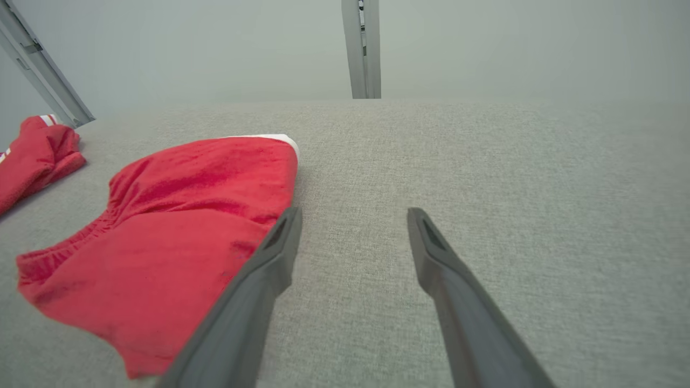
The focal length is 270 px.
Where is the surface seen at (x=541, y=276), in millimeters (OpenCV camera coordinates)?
(113, 49, 151)

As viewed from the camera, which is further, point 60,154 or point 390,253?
point 60,154

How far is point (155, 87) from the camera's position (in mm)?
785

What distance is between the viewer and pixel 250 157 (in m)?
0.204

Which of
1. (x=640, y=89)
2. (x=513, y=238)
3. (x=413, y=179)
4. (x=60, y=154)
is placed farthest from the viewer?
(x=640, y=89)

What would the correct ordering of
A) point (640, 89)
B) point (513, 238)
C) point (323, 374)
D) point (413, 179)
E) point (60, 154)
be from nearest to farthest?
point (323, 374) < point (513, 238) < point (413, 179) < point (60, 154) < point (640, 89)

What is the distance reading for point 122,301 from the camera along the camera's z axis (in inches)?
5.30

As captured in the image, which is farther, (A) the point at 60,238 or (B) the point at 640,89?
(B) the point at 640,89

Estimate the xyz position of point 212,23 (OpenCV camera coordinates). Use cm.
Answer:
(-31.7, -40.5, 63.2)

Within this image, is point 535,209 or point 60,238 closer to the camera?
point 535,209

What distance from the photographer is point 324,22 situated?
581 millimetres

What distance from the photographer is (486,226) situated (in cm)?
17.9

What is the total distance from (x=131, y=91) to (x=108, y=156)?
65.4 centimetres

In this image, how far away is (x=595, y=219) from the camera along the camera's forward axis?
17.4 cm

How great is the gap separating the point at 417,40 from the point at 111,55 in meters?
0.852

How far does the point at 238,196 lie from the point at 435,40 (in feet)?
1.824

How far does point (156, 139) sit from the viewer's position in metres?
0.351

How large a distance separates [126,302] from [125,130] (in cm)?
38.1

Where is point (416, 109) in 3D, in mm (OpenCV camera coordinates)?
(88, -100, 323)

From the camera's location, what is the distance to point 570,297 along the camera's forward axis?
141 millimetres

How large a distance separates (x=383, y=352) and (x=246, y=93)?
2.474 ft

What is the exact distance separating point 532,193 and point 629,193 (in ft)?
0.229

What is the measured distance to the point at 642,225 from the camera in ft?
0.546
